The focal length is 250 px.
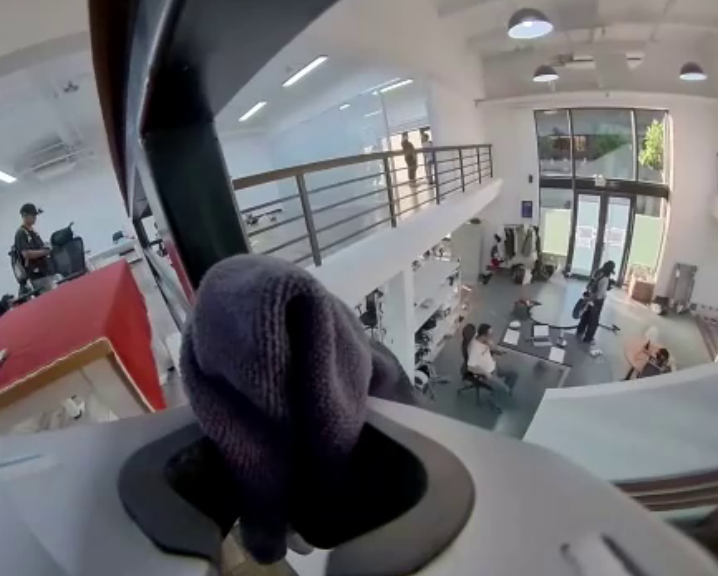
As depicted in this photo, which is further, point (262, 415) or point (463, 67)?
point (463, 67)

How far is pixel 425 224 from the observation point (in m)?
3.08

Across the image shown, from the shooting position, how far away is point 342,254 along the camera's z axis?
2319mm

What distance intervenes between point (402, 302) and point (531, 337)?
2138 mm

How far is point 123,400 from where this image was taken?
0.30 m

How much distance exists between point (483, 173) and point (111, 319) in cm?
662.0

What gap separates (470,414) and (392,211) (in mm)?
2903

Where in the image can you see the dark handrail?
(174, 110)

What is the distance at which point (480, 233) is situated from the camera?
6365 mm

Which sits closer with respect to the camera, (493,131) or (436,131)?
(436,131)

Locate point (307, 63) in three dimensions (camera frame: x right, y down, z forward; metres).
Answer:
(-0.675, -3.721, 3.264)

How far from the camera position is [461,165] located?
4204 mm

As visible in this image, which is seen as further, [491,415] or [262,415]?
[491,415]

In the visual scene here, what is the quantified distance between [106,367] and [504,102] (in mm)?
7152

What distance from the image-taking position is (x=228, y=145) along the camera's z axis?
5776 mm

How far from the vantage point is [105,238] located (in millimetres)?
4096

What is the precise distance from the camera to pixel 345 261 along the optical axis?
2.25 m

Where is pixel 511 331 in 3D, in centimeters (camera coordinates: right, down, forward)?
(234.0, 65.4, 369.6)
